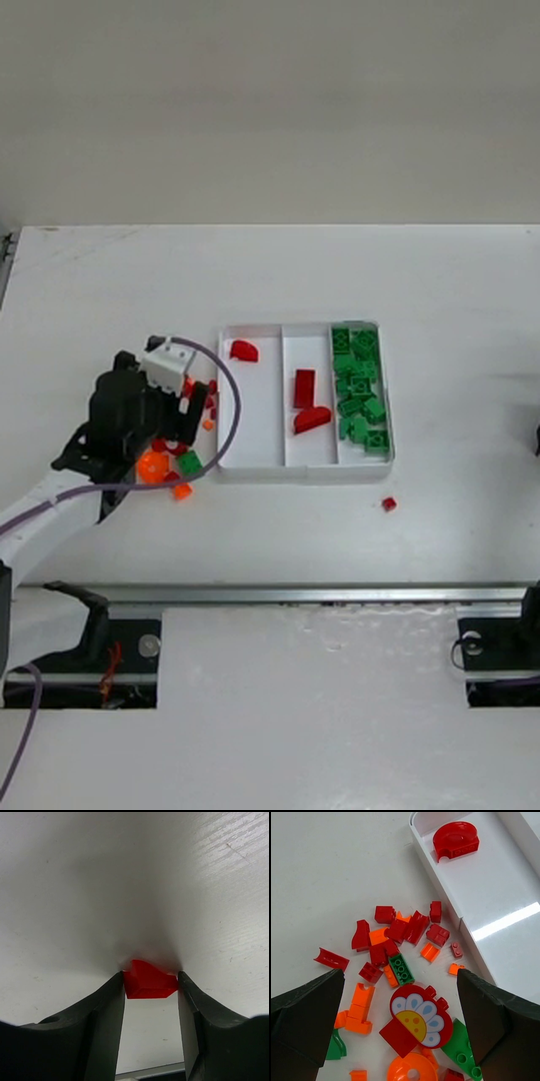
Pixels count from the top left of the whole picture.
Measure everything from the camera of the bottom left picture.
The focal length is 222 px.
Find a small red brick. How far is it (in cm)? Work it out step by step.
Location: (149, 980)
Endpoints: (150, 962), (150, 998)
Size in pixels = 998 - 962 = 36 px
Actual size: about 2.4 cm
Depth = focal length * actual size / size in pixels = 222 * 2.4 / 36 = 14.8 cm
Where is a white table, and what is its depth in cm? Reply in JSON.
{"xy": [231, 895], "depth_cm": 10.6}
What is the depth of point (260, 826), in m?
0.084
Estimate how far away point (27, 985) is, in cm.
15.5
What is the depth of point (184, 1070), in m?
0.100
